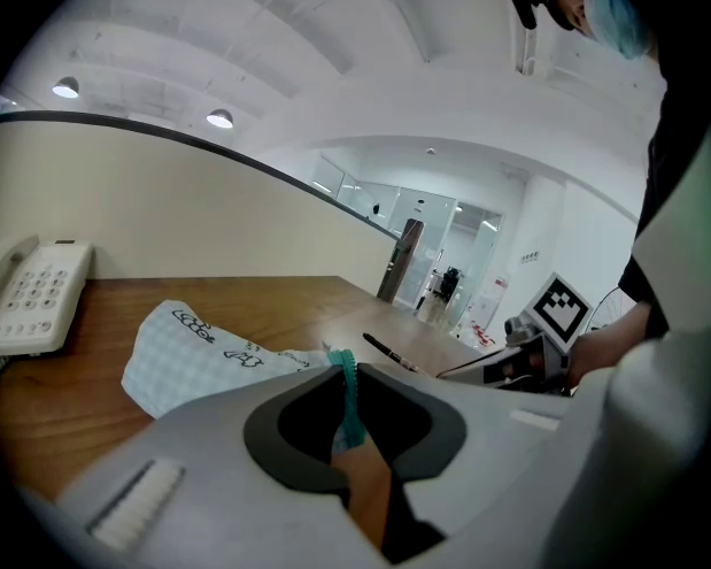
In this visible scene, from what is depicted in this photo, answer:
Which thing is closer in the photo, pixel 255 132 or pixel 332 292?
pixel 332 292

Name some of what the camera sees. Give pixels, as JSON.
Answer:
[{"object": "pen", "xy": [387, 351]}, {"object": "pouch", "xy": [190, 346]}]

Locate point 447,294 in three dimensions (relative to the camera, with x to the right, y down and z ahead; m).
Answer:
(2.251, 0.259, 3.966)

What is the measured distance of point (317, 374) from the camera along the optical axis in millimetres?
91

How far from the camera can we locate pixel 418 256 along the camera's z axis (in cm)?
370.2

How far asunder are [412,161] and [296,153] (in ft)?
8.232

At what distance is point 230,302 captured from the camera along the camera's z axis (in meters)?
0.271

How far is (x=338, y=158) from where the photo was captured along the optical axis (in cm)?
354.1

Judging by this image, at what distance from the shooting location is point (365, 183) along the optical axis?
4.158 metres

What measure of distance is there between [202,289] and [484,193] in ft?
13.657

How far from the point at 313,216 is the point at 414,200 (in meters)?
3.849

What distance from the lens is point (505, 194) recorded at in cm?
249.4

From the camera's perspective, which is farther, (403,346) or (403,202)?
(403,202)

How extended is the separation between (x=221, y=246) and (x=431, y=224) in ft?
12.900

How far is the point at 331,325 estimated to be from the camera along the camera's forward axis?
33.5cm

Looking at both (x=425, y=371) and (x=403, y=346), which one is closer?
(x=425, y=371)

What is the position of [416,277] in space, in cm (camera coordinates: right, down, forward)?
(136.3, -15.3, 376.0)

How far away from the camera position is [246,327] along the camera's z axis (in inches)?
9.28
